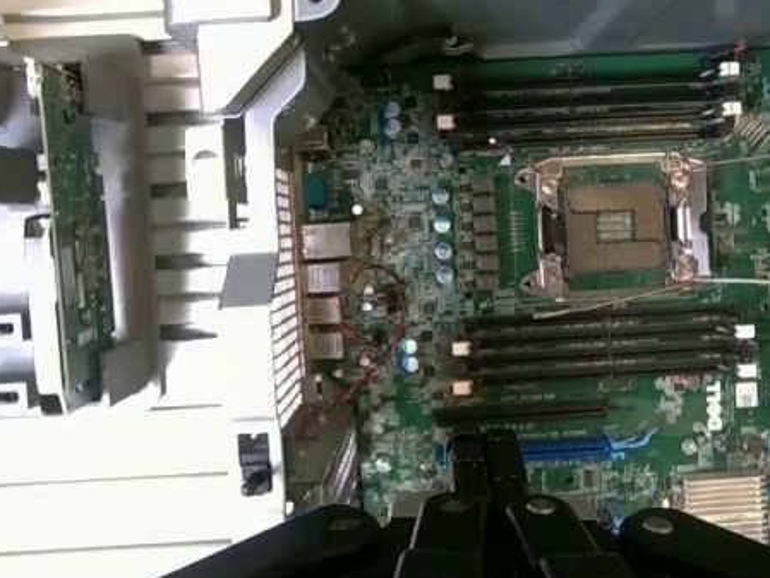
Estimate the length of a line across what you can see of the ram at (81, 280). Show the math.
Physical size ≈ 16.0 cm
Edge pixels: (65, 71), (91, 401)
Size in pixels = sqrt((91 - 65)^2 + (401 - 71)^2) = 331 px
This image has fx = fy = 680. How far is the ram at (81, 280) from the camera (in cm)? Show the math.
Distance from the camera = focal length * physical size / size in pixels = 680 * 16.0 / 331 = 32.9 cm
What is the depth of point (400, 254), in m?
0.359
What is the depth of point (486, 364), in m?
0.356
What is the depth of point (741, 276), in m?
0.361
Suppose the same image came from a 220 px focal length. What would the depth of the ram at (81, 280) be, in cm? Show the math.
Distance from the camera = focal length * physical size / size in pixels = 220 * 16.0 / 331 = 10.6 cm
